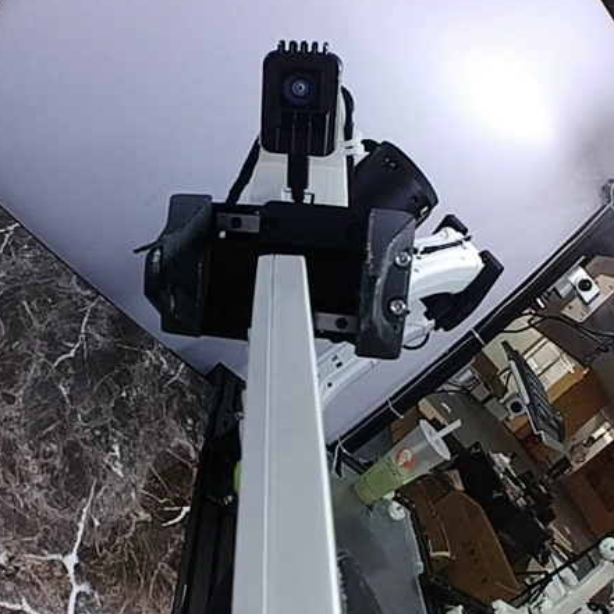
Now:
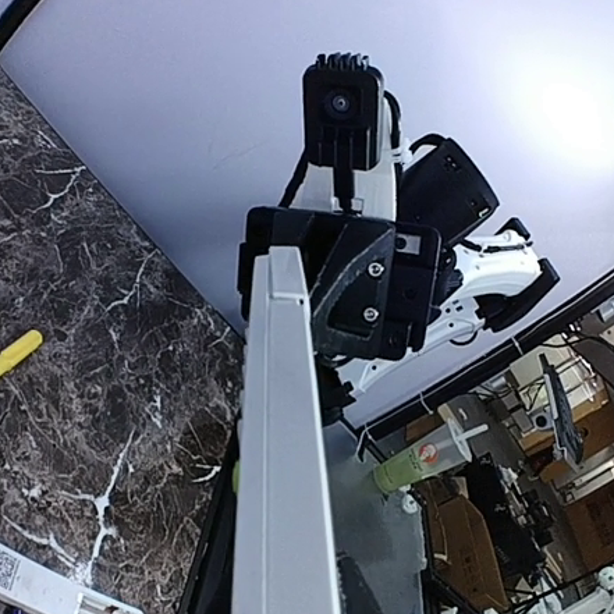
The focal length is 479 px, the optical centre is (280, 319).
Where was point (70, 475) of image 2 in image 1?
[34, 537]
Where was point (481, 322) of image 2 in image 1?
[431, 323]
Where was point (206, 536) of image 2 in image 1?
[184, 578]
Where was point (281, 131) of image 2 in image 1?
[206, 160]
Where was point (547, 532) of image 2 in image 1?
[549, 509]
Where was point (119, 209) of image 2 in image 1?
[56, 261]
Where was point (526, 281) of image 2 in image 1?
[470, 276]
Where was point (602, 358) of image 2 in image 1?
[565, 336]
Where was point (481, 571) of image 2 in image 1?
[487, 561]
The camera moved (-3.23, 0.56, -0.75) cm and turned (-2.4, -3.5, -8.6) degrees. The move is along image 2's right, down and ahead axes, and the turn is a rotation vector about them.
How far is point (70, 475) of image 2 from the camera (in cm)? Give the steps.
In image 1: (34, 537)
Lens distortion: too large to triangulate
Depth by eye: about 37.6 cm
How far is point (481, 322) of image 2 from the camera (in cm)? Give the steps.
In image 1: (431, 323)
Lens distortion: too large to triangulate
Depth by eye: about 54.2 cm
